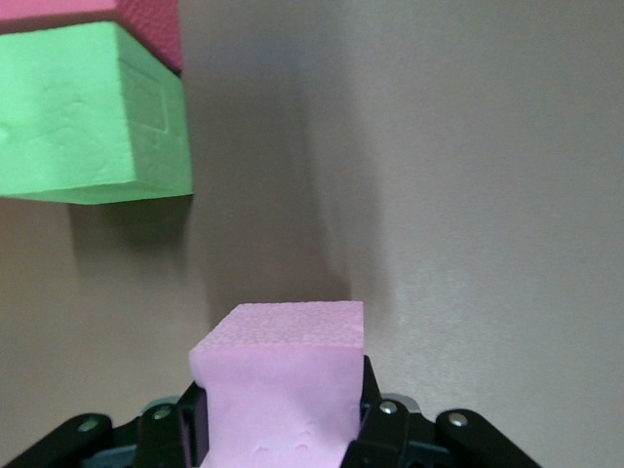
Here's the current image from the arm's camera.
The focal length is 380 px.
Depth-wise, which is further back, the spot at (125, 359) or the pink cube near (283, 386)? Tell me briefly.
Looks like the spot at (125, 359).
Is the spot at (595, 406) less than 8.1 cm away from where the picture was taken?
No
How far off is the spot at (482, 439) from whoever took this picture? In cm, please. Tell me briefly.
The spot at (482, 439) sits about 9.8 cm away.
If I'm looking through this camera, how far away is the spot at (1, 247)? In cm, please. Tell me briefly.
I'd estimate 20.7 cm.
